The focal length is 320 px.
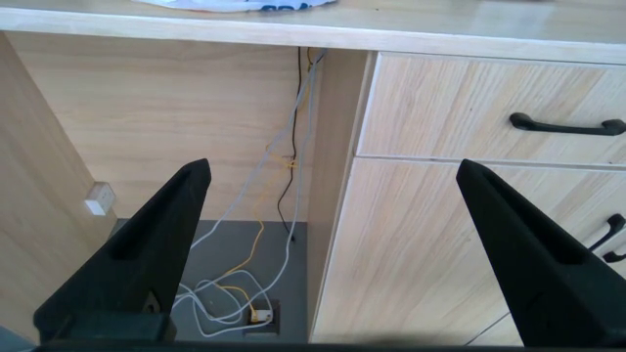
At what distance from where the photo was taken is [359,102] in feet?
1.179

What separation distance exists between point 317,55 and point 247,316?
0.837 meters

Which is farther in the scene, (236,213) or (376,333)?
(236,213)

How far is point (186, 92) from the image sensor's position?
0.889 metres

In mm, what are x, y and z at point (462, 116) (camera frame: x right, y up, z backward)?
(139, 63, -309)

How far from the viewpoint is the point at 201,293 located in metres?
1.116

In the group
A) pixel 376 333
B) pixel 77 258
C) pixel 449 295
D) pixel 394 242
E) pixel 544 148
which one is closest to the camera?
pixel 544 148

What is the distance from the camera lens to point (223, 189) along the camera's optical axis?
116.8 centimetres

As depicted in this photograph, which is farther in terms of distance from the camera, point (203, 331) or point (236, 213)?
point (236, 213)

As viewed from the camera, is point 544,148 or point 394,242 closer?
point 544,148

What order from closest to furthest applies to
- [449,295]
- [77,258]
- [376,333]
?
[449,295] → [376,333] → [77,258]

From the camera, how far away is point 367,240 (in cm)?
47.3

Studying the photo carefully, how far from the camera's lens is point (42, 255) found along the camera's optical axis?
0.901 metres

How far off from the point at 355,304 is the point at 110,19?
62.3 cm

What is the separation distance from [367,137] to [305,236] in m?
0.972

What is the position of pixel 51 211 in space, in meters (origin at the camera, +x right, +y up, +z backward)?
(-0.753, -0.078, -0.924)

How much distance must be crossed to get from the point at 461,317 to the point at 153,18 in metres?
0.786

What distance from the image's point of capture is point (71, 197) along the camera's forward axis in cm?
100.3

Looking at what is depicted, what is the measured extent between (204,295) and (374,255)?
0.807m

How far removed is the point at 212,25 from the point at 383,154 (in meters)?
0.202

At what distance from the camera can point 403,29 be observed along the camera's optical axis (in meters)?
0.253

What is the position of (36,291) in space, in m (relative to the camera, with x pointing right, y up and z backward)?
(-0.762, -0.294, -0.888)

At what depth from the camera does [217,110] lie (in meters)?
0.928
